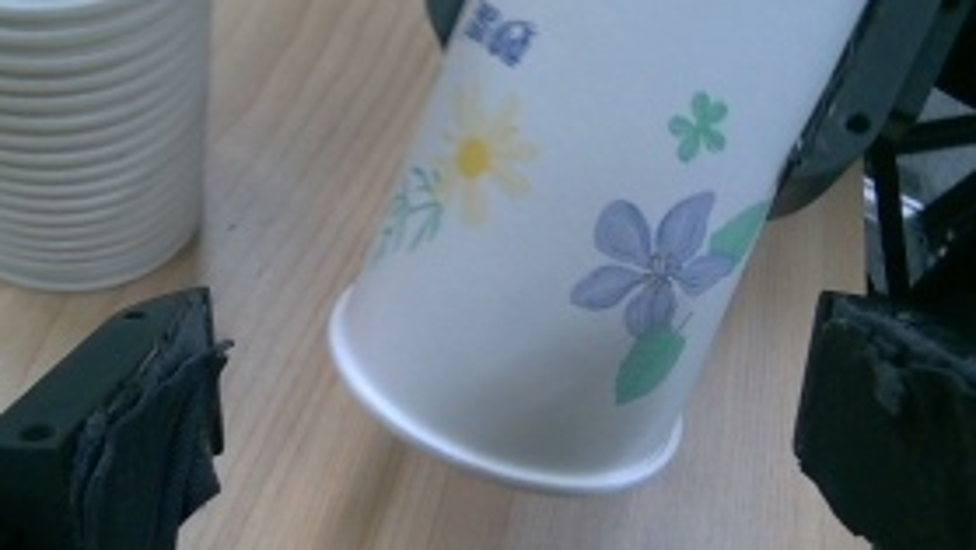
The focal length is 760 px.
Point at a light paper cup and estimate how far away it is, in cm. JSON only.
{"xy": [648, 43], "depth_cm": 9.9}
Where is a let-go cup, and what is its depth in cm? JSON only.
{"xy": [29, 5], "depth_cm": 12.9}
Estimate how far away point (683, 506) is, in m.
0.225
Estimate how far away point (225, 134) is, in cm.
24.5
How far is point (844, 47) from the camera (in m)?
0.108
